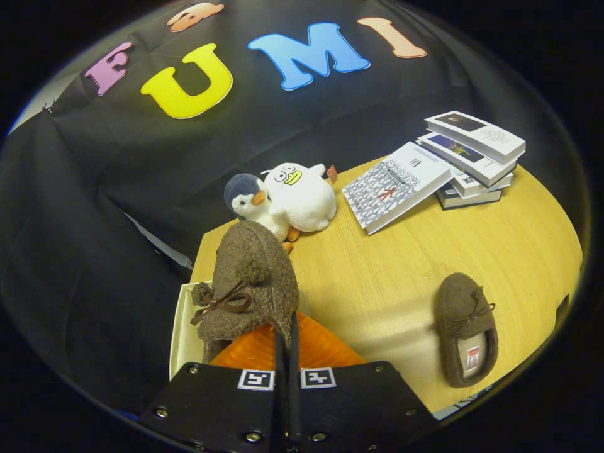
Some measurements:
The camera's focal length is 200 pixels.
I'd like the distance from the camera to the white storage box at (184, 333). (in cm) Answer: 23.6 cm.
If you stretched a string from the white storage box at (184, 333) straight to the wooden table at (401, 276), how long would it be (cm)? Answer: 39.3 cm.
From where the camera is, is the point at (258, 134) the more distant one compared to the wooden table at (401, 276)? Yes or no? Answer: Yes.
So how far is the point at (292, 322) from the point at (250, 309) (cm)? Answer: 2.9 cm.
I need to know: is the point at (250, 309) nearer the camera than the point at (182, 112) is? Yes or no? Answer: Yes.
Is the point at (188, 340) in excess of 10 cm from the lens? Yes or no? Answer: Yes.
